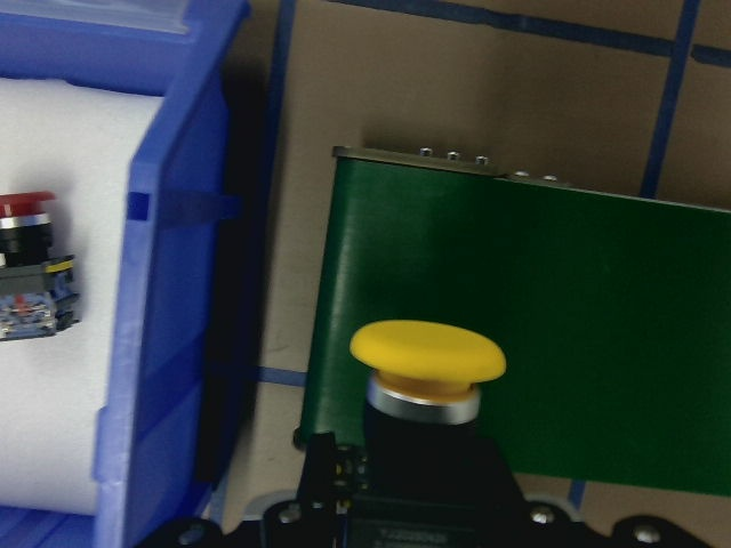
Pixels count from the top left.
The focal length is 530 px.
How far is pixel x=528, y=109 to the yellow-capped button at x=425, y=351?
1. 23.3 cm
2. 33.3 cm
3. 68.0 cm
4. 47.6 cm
1.
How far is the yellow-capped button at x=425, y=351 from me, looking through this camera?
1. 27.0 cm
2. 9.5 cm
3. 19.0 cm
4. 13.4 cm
4.
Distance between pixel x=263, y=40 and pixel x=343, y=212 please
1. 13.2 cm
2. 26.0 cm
1.
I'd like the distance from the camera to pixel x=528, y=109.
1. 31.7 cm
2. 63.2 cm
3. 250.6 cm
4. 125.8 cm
1.
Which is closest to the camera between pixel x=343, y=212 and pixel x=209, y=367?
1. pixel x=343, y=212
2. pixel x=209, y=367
1.
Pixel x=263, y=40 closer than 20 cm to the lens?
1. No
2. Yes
1.
